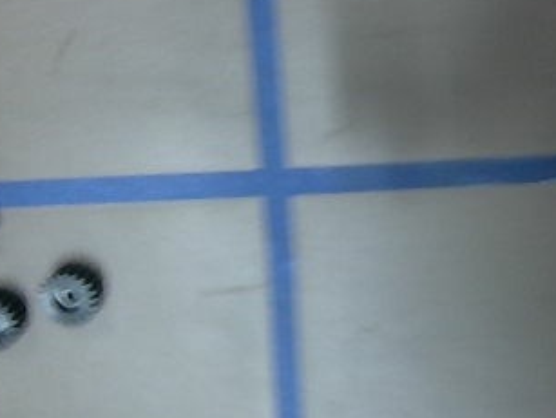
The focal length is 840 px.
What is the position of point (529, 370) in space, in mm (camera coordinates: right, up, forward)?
(100, -64, 329)

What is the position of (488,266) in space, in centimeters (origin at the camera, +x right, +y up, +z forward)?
(8.1, -2.2, 31.9)

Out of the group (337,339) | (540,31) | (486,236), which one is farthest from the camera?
(337,339)

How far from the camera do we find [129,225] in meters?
0.33

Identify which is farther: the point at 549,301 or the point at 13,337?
the point at 13,337

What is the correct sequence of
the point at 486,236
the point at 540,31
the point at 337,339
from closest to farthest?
the point at 540,31
the point at 486,236
the point at 337,339

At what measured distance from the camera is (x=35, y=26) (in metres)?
0.32

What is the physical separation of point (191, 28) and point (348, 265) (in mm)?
108

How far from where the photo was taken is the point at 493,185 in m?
0.31

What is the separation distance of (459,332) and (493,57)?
109 mm

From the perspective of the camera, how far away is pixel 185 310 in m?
0.34

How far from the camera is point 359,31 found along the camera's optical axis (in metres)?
0.30

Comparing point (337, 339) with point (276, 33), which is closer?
point (276, 33)

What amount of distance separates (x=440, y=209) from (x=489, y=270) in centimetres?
3.1

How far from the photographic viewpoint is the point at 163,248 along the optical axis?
1.097ft

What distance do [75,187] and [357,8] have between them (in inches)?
5.06

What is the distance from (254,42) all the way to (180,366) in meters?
0.14

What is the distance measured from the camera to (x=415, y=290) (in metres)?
0.33

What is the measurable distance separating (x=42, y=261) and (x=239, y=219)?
8.2 cm

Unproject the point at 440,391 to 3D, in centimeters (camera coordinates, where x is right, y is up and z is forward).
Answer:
(6.6, -7.4, 33.7)

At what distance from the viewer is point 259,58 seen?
0.31 meters

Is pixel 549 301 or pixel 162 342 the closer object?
pixel 549 301

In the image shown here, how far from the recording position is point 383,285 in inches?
12.85
